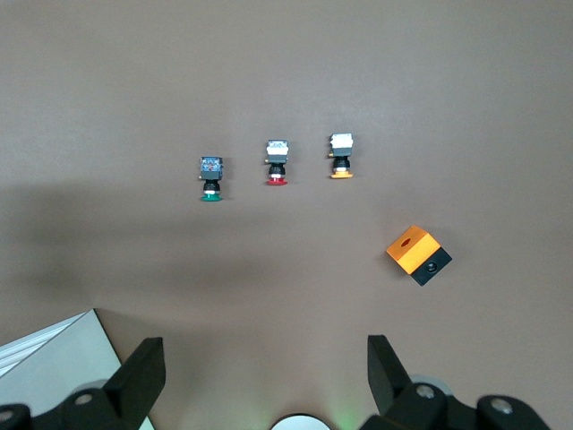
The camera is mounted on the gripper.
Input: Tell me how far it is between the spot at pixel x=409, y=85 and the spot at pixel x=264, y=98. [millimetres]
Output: approx. 259 millimetres
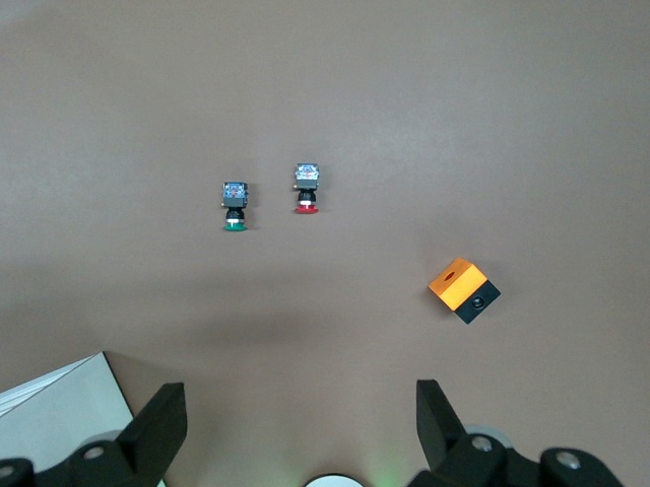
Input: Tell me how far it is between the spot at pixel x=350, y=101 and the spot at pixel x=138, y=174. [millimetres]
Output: approx. 378 millimetres
